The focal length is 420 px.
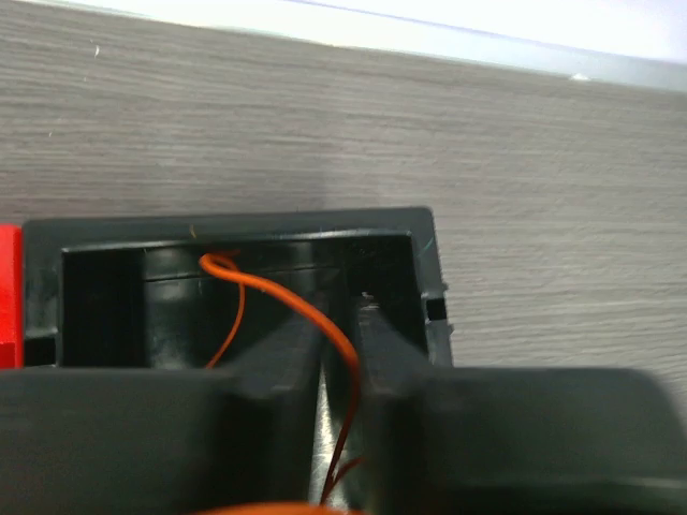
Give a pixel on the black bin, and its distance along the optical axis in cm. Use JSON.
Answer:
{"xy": [236, 227], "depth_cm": 12.4}

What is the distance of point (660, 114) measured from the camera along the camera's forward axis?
0.959 feet

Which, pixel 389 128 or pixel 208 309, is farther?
pixel 389 128

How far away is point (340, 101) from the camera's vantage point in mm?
227

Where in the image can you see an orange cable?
(281, 292)

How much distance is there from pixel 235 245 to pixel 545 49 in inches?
10.59

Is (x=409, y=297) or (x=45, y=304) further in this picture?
(x=409, y=297)

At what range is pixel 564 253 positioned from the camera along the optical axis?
0.823ft

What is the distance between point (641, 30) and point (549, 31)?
0.217 ft

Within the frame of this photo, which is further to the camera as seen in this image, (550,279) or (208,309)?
(550,279)

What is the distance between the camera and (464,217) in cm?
23.6

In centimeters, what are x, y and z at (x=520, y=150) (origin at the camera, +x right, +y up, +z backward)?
(10.6, 6.5, -25.4)

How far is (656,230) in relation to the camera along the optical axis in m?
0.274

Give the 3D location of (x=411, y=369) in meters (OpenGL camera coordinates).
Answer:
(0.013, -0.022, -0.081)

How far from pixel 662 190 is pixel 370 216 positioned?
255 millimetres

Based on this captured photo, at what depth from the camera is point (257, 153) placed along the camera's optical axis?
0.689ft

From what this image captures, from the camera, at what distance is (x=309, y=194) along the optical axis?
0.214 metres

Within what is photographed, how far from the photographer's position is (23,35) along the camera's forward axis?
19.0 cm

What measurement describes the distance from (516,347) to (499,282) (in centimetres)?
3.7
